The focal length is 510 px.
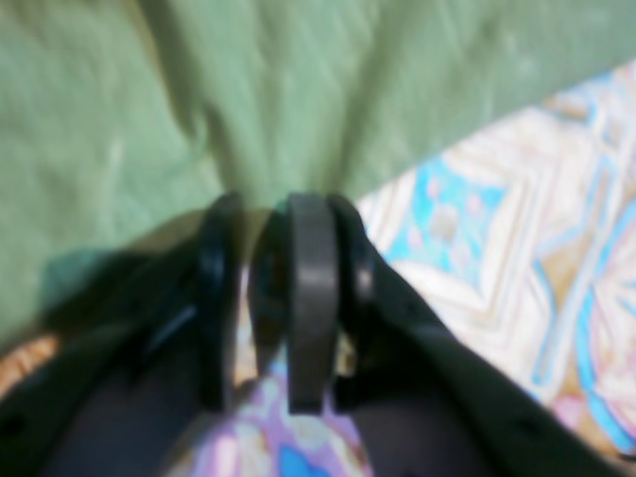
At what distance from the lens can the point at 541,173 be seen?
0.405 feet

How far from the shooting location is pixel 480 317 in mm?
124

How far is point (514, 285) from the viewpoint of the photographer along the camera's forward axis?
0.13 m

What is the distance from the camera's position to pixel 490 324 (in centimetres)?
12.5

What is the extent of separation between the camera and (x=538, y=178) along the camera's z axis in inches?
4.86

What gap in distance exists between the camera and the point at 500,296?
12.5 cm

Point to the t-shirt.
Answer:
(45, 105)
